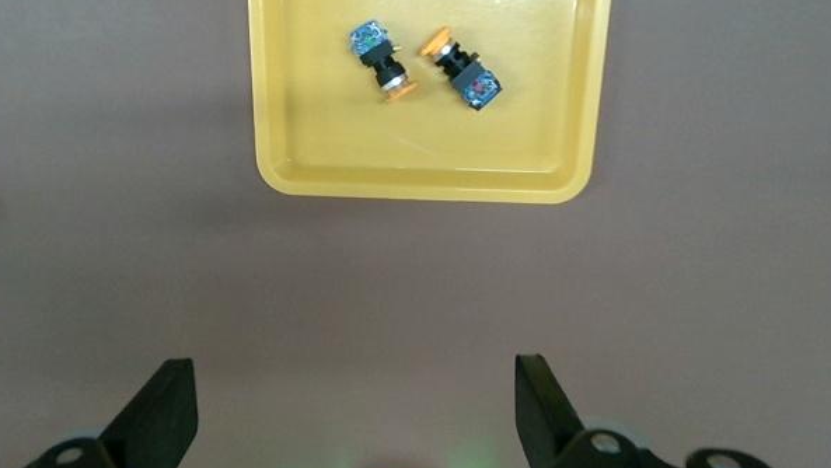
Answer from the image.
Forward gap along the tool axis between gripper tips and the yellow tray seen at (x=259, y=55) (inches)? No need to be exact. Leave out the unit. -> 15
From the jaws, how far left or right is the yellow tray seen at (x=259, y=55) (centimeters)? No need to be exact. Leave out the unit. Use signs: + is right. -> -11
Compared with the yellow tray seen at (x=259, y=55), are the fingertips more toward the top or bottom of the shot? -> bottom
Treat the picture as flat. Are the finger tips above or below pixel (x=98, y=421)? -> above
